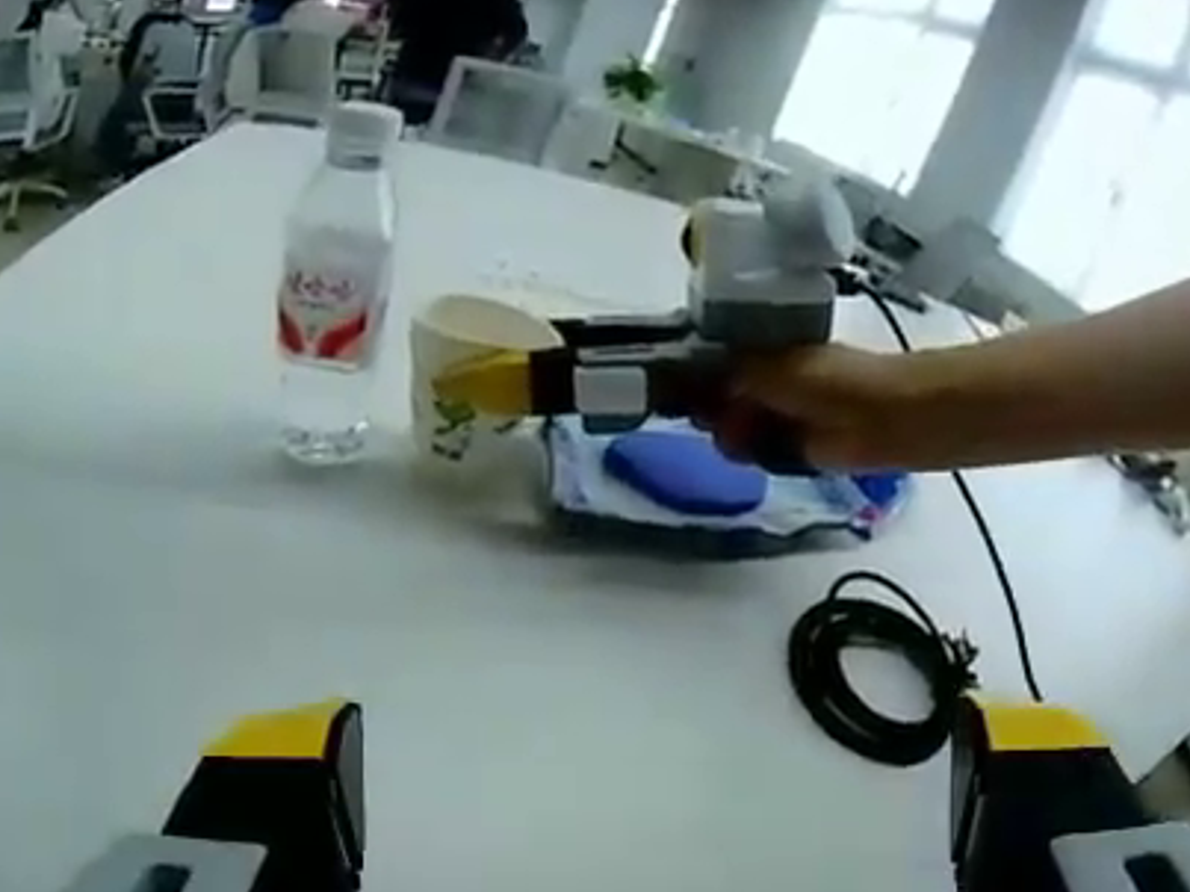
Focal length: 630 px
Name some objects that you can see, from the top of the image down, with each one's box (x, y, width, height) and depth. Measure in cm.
office chair: [221, 27, 119, 100], 187.3 cm
green potted plant: [602, 56, 59, 53], 331.4 cm
office chair: [425, 56, 145, 109], 178.2 cm
clear plastic water bottle: [278, 103, 124, 361], 23.2 cm
blue wet wipes package: [543, 416, 364, 139], 36.5 cm
coiled black cable: [788, 570, 189, 198], 30.1 cm

